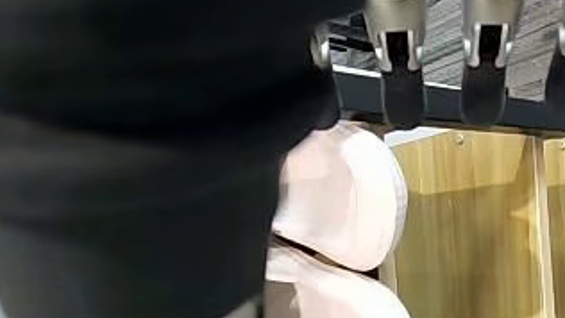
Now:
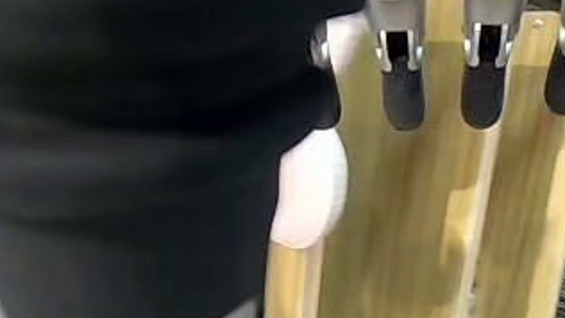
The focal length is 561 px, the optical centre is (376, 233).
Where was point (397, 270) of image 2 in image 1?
out of view
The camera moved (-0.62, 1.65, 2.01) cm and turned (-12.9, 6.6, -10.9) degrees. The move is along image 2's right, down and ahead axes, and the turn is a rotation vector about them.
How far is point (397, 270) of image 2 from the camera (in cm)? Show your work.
In image 1: out of view, so can't triangulate
Estimated depth ≈ 54.5 cm
